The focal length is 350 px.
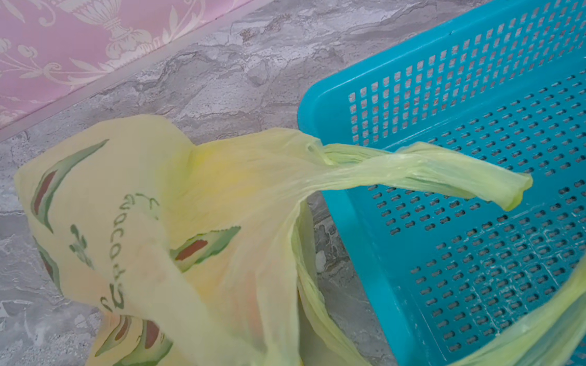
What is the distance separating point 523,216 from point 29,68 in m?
0.579

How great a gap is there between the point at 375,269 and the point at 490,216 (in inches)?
6.50

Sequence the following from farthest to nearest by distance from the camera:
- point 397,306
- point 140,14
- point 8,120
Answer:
point 8,120 > point 140,14 > point 397,306

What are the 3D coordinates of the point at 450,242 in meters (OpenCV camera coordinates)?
(0.143, 0.050, 0.338)

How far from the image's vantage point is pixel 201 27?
0.467 metres

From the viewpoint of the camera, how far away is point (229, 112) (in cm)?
41.6

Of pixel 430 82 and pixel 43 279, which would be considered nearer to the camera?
pixel 430 82

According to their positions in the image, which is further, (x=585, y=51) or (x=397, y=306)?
(x=585, y=51)

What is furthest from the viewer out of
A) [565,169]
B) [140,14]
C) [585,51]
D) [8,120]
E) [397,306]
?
[8,120]

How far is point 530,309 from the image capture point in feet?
1.031

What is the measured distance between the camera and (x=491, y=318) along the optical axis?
0.316 meters

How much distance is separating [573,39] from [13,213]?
633 millimetres

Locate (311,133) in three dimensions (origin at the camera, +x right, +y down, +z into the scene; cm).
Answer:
(1.4, -3.8, 27.8)

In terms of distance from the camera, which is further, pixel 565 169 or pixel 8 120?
pixel 8 120

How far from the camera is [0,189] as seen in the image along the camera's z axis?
0.419 m

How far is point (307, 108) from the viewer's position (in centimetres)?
28.6

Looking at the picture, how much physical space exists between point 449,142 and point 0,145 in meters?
0.559

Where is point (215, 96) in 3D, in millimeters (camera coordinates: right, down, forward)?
(-97, -102, 425)

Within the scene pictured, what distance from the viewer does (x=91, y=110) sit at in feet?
1.453

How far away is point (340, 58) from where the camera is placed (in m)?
0.420

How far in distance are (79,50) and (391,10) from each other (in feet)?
1.326

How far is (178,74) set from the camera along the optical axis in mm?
442

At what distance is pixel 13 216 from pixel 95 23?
24.3 cm
